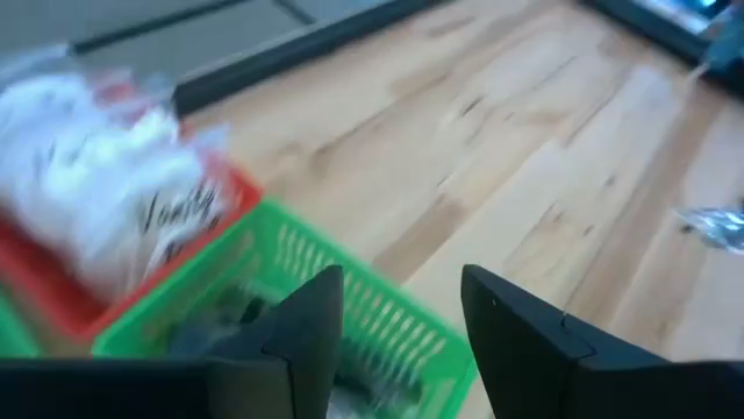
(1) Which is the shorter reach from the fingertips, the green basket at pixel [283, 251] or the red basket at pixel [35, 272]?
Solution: The green basket.
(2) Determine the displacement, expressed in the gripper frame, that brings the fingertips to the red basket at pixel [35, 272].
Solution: Left by 0.175 m, down by 0.034 m, forward by 0.063 m.
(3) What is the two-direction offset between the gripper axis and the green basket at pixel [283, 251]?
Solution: Left by 0.069 m, down by 0.050 m.
